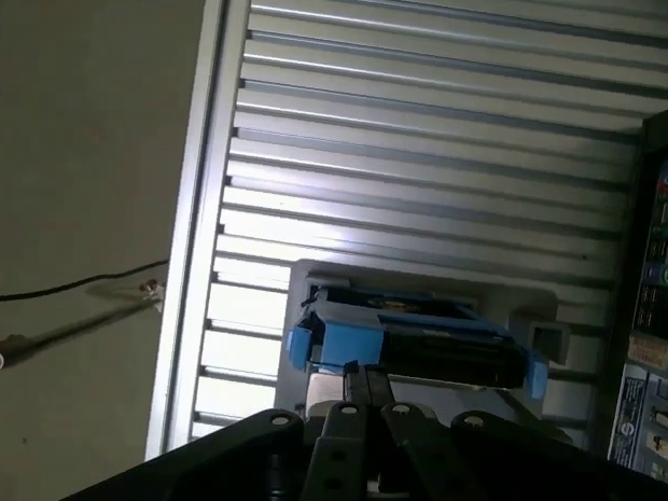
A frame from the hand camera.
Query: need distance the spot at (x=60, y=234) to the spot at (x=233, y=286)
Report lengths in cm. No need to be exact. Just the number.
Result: 106
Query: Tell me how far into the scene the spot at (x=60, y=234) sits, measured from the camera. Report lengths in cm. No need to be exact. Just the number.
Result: 116
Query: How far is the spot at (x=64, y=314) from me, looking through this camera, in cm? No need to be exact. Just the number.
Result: 116
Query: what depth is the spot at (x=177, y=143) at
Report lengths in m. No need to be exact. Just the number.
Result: 1.14
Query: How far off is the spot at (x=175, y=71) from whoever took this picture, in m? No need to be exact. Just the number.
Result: 1.14
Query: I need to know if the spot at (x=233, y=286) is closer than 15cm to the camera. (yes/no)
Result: No
